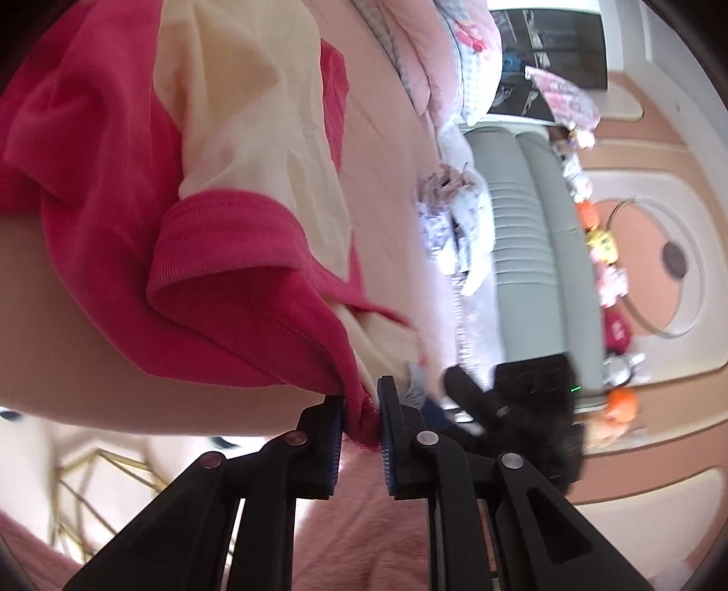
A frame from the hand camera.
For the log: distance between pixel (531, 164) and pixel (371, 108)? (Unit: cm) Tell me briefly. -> Best guess: 122.7 centimetres.
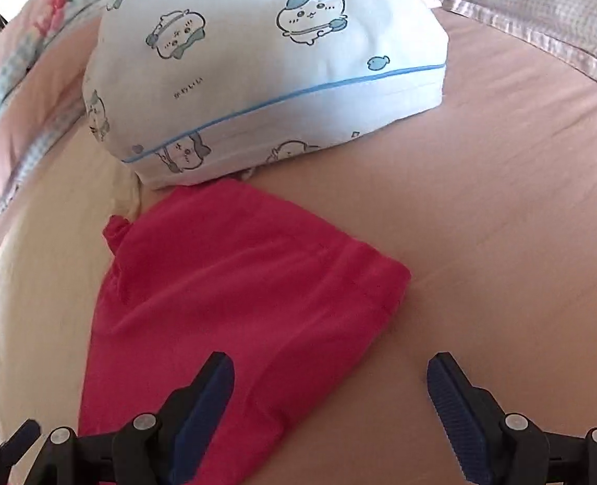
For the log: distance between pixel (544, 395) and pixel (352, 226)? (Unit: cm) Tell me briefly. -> Best guess: 13.2 centimetres.
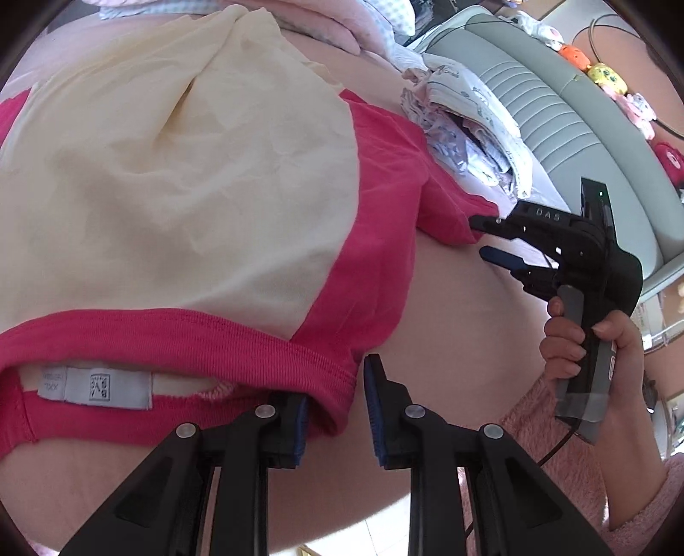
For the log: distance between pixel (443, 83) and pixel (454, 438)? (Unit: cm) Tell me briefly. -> Best guess: 39.2 centimetres.
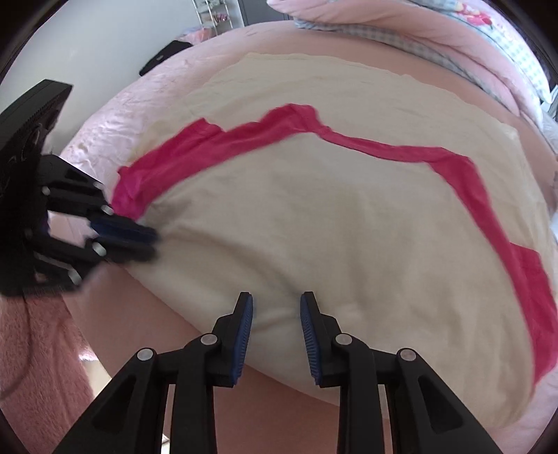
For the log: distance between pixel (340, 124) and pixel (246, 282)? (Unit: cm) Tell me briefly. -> Best guess: 16.8 centimetres.
